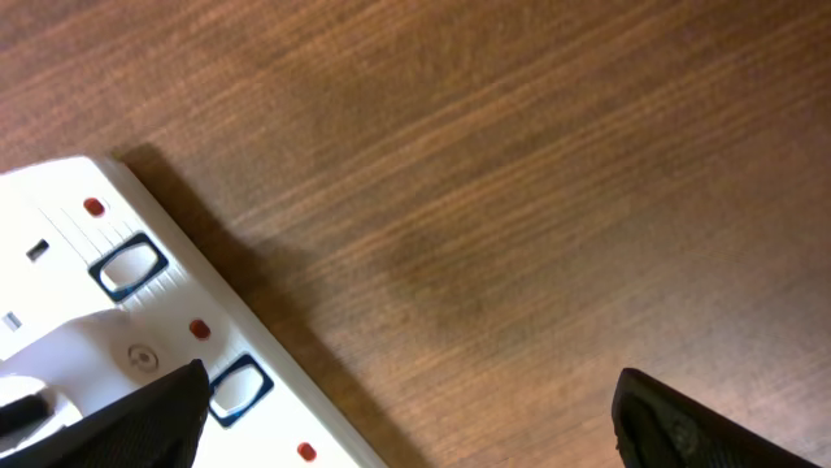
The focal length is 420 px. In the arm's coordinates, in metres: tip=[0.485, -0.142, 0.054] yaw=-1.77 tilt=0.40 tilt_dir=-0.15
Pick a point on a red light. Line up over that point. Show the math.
Red light: pixel (94, 207)
Where the gripper would land: (415, 322)
Offset right in the picture ~ -0.104 m
Offset up in the picture ~ 0.041 m
Picture right, in the arm's axes = (cos(yaw), sin(yaw)) = (cos(-1.77), sin(-1.77)) = (-0.198, -0.980)
Picture up, in the arm's axes = (-sin(yaw), cos(yaw)) = (0.980, -0.198)
Move = offset right * picture right + offset up * picture up = -0.104 * (-0.198, -0.980) + 0.041 * (0.980, -0.198) = (0.061, 0.094) m
New position = tip + move = (0.485, -0.142) + (0.061, 0.094) = (0.546, -0.048) m
Length of the move = sqrt(0.061**2 + 0.094**2) = 0.112 m
Lined up before moving (within 0.02 m)? 0.112 >= 0.02, so no
